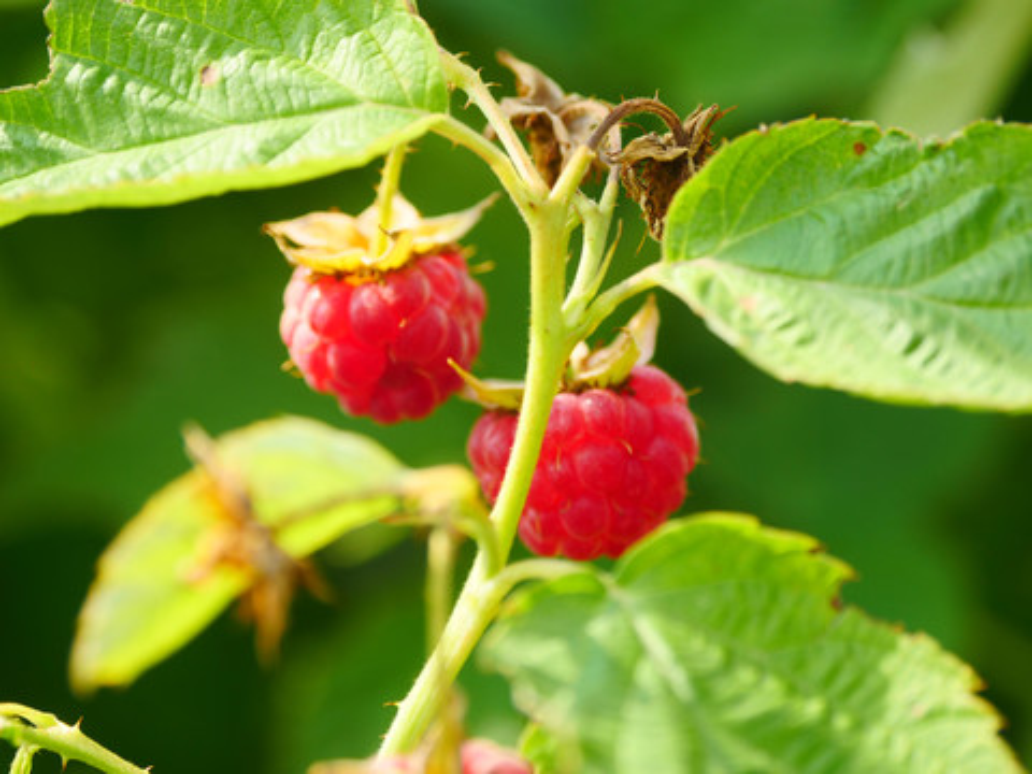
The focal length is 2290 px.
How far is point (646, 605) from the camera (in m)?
0.18
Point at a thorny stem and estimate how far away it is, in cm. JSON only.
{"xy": [536, 383], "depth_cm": 19.0}
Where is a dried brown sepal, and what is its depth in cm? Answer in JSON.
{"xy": [248, 549], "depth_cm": 17.1}
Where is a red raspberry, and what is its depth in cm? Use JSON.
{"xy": [598, 465], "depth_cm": 22.2}
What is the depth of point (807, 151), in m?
0.20
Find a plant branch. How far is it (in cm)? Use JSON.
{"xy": [514, 476], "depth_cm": 19.1}
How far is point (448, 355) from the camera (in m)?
0.24
